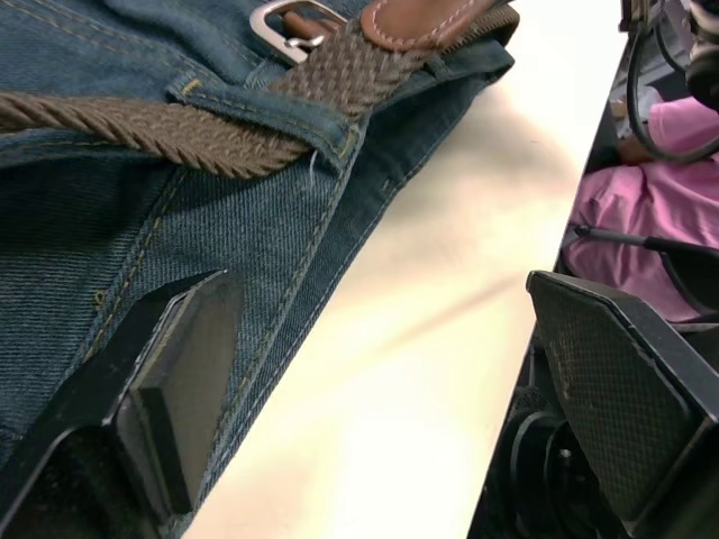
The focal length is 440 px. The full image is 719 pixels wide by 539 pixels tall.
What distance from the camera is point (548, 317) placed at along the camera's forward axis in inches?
3.76

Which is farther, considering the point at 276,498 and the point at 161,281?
the point at 276,498

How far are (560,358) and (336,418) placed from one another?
0.102 m

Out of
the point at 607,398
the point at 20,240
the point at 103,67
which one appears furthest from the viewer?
the point at 103,67

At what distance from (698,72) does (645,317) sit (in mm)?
293

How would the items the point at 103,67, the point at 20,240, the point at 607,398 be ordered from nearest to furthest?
the point at 607,398
the point at 20,240
the point at 103,67

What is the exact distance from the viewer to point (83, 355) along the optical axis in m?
0.094

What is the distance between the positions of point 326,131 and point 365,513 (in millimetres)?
140

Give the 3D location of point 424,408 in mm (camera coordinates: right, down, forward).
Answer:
(30, 63, 195)

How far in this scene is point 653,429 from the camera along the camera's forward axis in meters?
0.062

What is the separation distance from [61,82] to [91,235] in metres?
0.045

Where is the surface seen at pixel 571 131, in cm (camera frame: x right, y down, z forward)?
(16.3, -10.2, 33.4)

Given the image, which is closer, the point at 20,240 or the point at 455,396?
the point at 20,240

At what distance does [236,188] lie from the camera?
0.358 ft

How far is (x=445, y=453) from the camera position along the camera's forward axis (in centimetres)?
19.6

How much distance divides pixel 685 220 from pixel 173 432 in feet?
3.520

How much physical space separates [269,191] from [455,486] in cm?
15.8

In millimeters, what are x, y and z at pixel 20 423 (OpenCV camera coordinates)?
(-69, 32, 90)

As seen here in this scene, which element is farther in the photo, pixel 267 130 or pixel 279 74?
pixel 279 74

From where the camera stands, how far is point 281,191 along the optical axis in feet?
0.363

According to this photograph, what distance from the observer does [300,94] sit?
0.386 feet

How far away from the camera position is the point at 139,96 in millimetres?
117

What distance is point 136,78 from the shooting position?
0.122m
